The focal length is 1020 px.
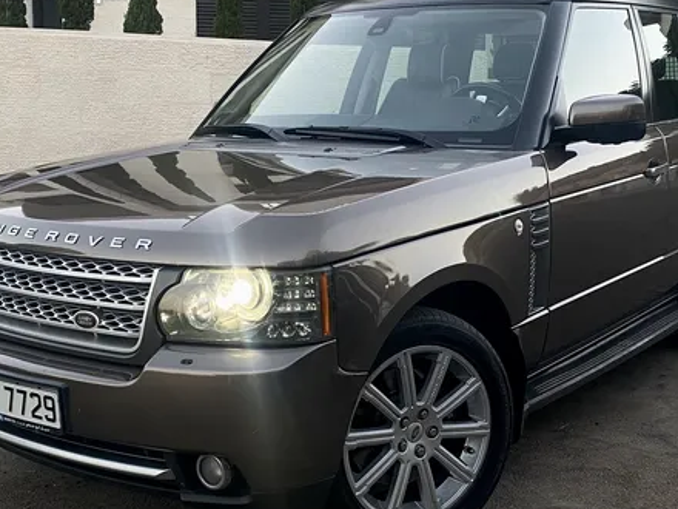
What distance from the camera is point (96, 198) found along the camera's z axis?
3166mm

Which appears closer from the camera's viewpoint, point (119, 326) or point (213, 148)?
point (119, 326)

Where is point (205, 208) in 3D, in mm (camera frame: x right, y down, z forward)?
(-380, -130, 2911)

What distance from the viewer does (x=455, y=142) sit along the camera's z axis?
12.4 feet

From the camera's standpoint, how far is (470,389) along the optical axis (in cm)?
334

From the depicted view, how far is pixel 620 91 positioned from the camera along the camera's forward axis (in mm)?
4401

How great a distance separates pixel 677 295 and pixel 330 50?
2179mm

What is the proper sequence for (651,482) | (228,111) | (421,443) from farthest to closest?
(228,111), (651,482), (421,443)

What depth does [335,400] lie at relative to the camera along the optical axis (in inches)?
111

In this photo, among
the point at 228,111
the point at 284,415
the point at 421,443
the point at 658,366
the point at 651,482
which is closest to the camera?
the point at 284,415

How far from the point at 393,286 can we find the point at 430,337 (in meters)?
0.28

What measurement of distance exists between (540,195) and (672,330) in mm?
1733

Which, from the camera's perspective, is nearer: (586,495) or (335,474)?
(335,474)

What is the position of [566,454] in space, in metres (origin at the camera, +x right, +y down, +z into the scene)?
(0.93, 0.81, 4.13)

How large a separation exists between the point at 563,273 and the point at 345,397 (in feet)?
4.21

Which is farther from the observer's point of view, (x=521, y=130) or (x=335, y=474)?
(x=521, y=130)

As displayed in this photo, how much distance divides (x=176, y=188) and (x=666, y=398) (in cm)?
278

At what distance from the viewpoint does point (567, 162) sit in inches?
150

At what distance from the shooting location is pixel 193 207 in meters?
2.94

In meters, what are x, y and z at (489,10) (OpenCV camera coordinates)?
(0.63, -1.02, 4.23)

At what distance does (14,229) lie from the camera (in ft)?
10.1

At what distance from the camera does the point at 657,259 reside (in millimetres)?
4611

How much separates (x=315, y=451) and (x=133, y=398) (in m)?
0.52
